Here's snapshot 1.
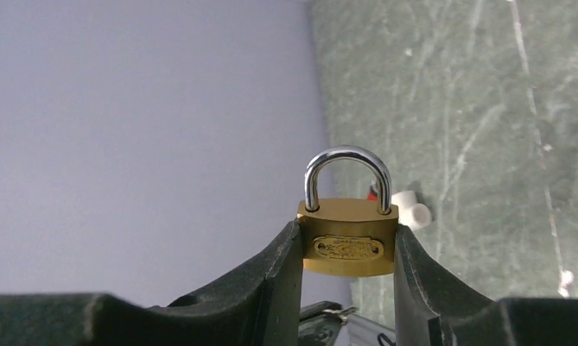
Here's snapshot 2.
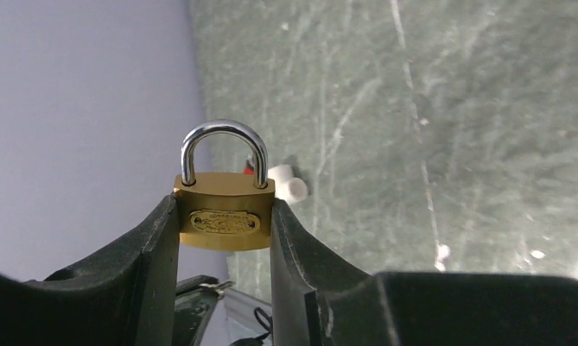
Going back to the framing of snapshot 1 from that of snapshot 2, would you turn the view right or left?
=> left
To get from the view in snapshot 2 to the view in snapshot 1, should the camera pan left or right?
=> left
